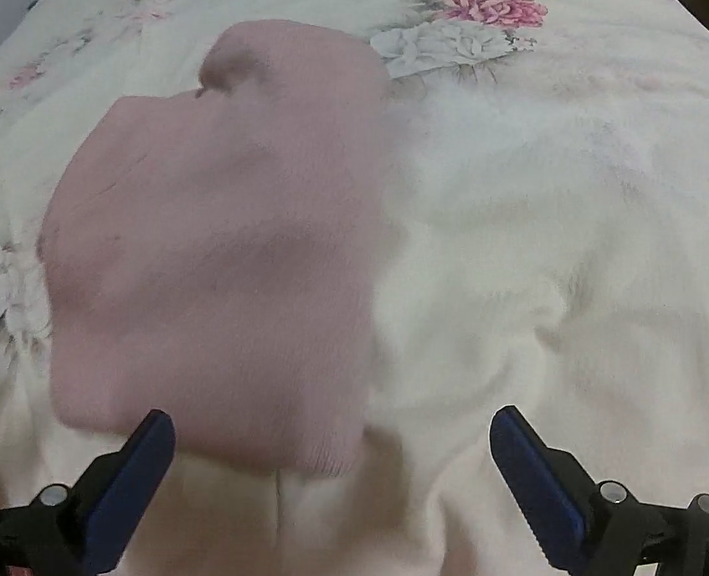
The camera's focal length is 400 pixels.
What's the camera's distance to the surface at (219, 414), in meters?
0.197 meters
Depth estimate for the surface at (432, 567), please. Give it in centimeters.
18.8 centimeters
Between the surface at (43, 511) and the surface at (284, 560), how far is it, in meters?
0.189 meters
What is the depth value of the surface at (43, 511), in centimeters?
5.2 centimeters
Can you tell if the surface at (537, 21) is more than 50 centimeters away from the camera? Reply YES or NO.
NO
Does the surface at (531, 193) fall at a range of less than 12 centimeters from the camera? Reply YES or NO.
NO
